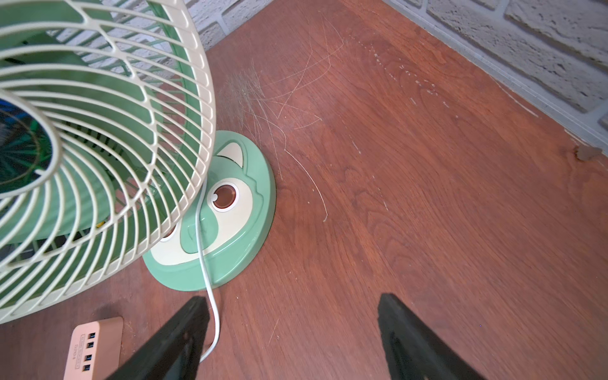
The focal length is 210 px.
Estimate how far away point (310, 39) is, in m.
0.382
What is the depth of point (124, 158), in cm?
16.3
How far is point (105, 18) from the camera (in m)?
0.123
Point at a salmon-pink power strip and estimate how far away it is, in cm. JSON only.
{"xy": [93, 355], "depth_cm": 26.5}
